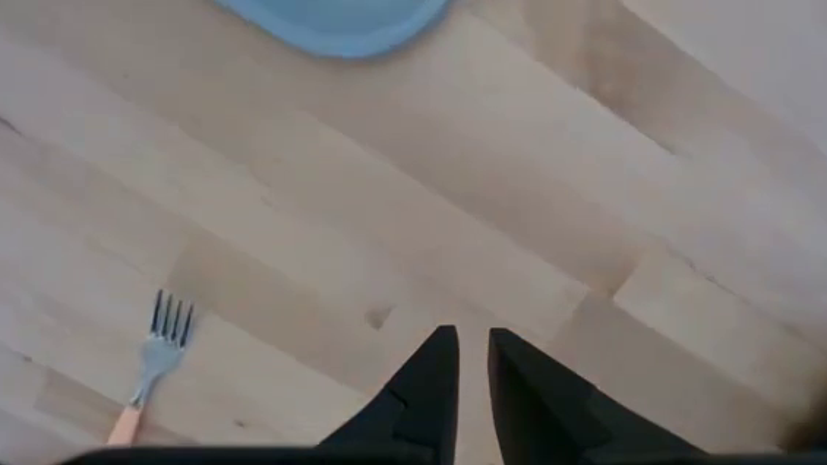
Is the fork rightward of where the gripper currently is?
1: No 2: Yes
1
